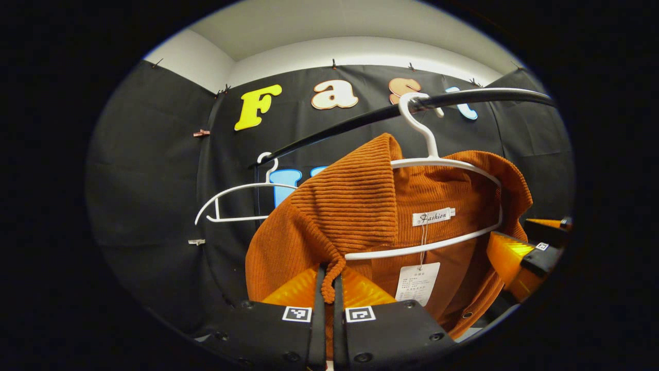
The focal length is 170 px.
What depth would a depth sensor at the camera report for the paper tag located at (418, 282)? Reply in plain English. It's roughly 15.3 cm from the lens.
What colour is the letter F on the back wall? Yellow
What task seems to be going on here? A gripper seems to be handling a piece of clothing on a rail, perhaps hanging it up or taking it down.
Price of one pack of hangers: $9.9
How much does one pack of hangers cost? $9.9
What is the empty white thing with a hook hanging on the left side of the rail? It is a clothes hanger.
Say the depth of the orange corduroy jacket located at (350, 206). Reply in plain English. The depth is 10.8 cm.
